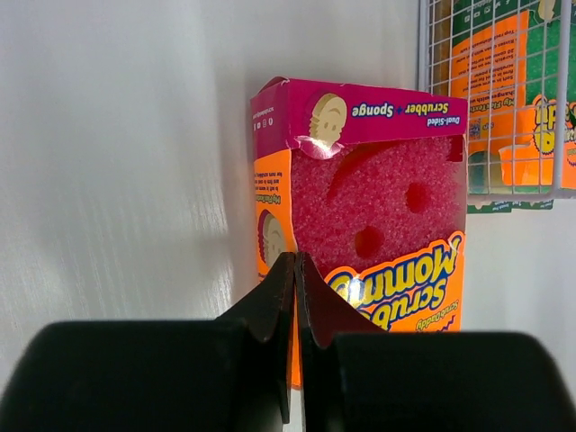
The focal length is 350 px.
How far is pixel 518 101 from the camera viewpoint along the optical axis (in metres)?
0.19

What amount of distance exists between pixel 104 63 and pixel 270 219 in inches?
3.64

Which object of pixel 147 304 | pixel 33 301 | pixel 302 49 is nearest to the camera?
pixel 33 301

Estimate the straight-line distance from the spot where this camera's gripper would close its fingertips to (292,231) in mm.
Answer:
14

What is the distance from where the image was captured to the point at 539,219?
31.3 cm

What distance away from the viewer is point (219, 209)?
0.17m

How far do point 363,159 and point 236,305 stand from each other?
3.71 inches

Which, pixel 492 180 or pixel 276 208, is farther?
pixel 492 180

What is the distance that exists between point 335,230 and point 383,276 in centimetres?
3.6

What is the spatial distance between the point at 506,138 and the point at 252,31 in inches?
5.64

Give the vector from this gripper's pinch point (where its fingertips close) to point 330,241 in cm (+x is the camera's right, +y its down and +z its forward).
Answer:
(1.6, -0.8, 0.4)

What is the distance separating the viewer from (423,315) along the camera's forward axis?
7.09 inches

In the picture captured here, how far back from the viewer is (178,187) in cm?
15.8

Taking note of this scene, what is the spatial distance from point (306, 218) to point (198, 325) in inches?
4.46

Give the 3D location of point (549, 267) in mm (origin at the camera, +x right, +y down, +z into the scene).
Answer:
(242, 48, 328)

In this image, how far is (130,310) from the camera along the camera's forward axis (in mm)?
151

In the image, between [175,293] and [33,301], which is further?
[175,293]

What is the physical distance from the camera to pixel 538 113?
182 millimetres

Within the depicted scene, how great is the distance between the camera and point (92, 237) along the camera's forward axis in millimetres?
142

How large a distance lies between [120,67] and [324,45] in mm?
105

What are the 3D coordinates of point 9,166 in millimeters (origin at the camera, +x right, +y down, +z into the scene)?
(-104, -18, 128)

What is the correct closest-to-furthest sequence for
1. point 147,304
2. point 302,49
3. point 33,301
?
point 33,301
point 147,304
point 302,49

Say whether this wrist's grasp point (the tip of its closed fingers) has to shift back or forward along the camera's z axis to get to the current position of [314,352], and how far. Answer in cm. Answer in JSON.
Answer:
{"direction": "back", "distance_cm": 10.4}

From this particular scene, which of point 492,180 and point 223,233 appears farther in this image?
point 492,180

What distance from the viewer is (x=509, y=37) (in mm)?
186

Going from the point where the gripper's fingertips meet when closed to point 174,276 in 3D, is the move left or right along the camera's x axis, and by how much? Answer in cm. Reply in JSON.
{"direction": "left", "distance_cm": 5.5}

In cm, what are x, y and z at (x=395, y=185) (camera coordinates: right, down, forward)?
(4.9, -1.5, 16.7)
